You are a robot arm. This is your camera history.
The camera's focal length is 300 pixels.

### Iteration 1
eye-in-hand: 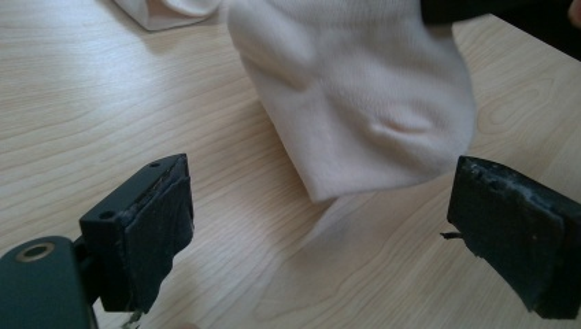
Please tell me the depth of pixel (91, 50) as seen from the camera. The camera is 0.181 m from pixel (91, 50).

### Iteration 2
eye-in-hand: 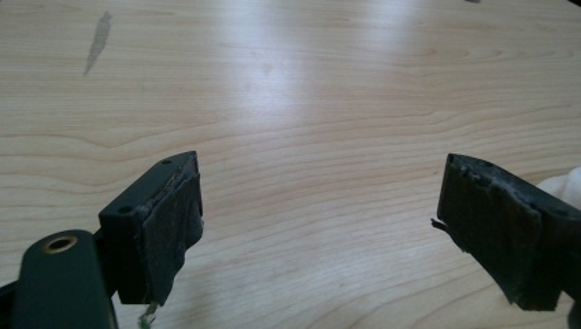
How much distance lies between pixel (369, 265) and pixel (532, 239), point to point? I'd say 0.080 m.
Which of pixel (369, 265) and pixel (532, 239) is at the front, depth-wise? Pixel (532, 239).
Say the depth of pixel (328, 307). Roughly 0.121 m.
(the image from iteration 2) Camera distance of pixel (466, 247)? Looks like 0.086 m.
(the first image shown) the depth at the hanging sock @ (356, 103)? Somewhere near 0.102 m.
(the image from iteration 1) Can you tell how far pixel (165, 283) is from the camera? Roughly 0.108 m from the viewpoint.
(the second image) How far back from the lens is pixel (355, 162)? Estimated at 0.179 m.
